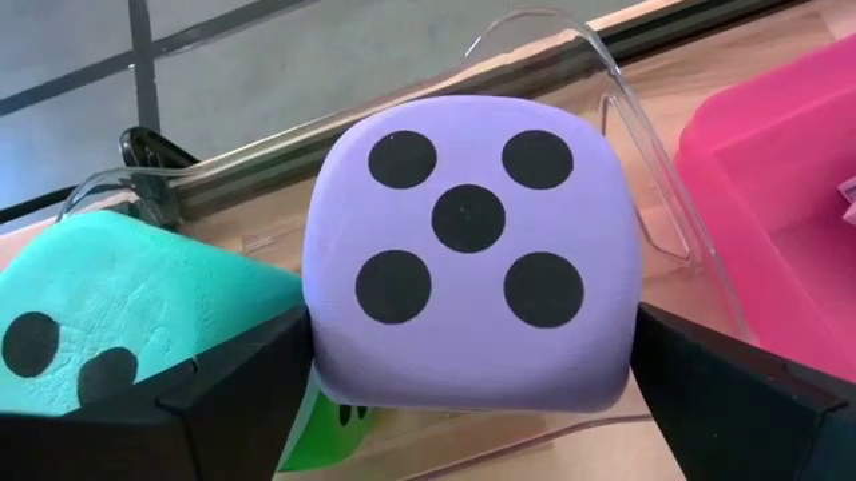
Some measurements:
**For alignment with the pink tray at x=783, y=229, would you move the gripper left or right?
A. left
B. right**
B

